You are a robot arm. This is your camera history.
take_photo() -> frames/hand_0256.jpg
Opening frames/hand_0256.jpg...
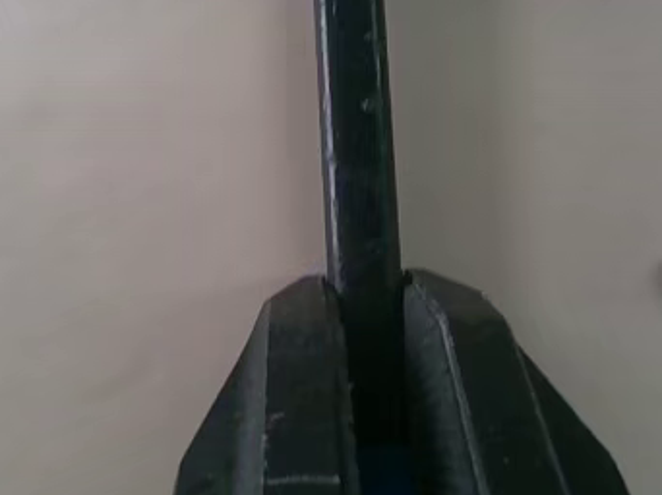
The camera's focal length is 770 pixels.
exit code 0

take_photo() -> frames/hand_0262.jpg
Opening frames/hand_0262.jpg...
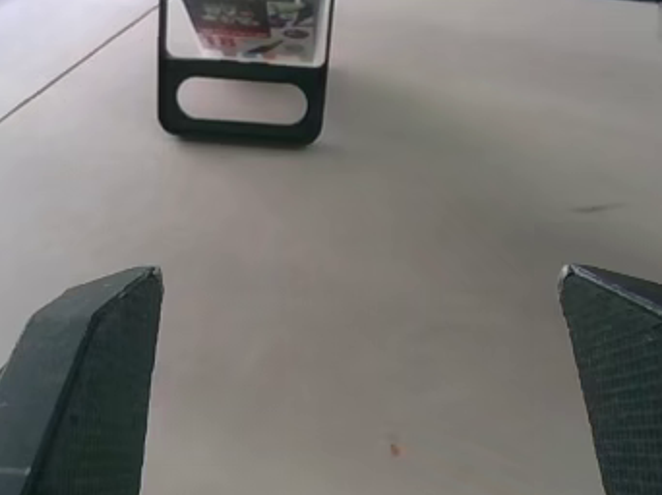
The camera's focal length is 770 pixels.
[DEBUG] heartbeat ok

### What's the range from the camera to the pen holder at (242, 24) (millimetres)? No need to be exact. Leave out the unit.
326

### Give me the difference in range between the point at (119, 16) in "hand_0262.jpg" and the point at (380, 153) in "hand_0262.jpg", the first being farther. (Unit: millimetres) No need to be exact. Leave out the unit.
109

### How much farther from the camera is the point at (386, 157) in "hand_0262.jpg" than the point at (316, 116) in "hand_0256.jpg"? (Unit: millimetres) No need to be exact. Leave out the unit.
251

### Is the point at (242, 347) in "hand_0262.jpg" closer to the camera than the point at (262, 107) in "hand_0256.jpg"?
No

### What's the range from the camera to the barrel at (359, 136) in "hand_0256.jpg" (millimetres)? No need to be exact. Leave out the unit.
91

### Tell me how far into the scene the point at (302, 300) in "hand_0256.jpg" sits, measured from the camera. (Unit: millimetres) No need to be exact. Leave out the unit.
79

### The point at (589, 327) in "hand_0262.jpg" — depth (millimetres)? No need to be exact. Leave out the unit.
91

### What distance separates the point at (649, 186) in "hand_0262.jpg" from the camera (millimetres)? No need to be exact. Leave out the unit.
353

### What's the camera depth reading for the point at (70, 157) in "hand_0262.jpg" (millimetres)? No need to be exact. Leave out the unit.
330

